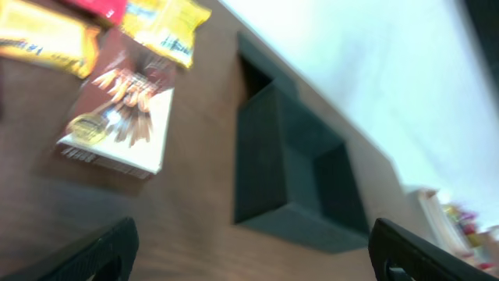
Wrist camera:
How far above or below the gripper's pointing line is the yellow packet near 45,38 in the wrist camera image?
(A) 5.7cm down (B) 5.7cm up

(B) 5.7cm up

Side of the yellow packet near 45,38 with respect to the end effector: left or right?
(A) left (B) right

(A) left

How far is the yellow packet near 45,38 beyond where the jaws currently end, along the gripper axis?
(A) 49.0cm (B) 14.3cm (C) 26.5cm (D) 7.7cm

(B) 14.3cm

